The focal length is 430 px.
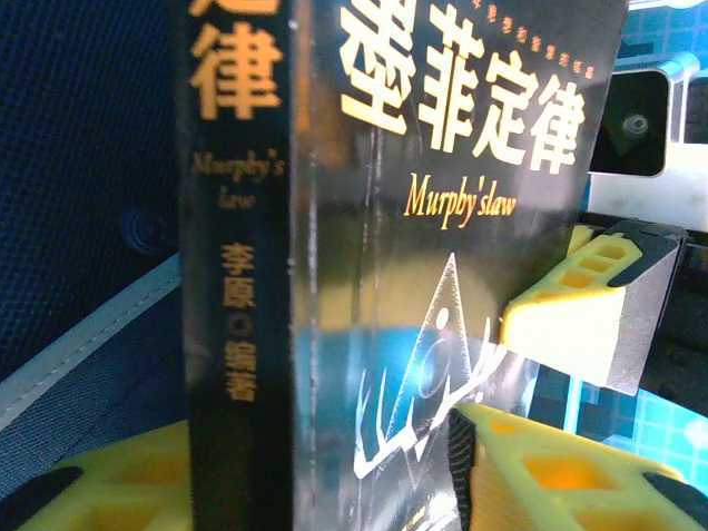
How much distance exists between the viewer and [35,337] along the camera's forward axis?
10.0cm

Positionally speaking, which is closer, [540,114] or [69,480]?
[69,480]

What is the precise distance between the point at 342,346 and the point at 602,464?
0.147 feet

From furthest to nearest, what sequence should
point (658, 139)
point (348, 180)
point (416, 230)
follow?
point (658, 139) → point (416, 230) → point (348, 180)

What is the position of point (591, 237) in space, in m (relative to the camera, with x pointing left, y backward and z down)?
(-0.095, -0.172, -0.011)

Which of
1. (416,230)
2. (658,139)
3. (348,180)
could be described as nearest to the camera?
(348,180)

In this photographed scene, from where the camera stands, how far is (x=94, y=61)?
10.6cm

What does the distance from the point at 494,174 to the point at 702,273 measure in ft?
0.412

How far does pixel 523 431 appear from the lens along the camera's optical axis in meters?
0.075

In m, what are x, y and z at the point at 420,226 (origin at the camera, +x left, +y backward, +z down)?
(-0.012, -0.079, -0.007)

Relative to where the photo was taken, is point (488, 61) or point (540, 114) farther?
point (540, 114)

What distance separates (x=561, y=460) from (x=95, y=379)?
11.1 centimetres

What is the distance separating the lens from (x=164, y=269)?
126 mm

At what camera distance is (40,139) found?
0.097m

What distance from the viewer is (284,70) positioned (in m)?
0.041

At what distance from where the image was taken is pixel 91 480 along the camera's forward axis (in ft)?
0.200

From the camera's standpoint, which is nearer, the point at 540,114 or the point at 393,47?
the point at 393,47

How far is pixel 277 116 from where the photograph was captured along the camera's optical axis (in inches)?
1.66

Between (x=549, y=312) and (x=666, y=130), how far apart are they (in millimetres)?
89

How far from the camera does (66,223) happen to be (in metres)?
0.103

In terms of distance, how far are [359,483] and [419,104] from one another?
65 mm

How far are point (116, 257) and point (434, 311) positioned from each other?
85 millimetres

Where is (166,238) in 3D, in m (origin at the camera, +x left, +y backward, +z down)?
(0.056, -0.128, -0.008)
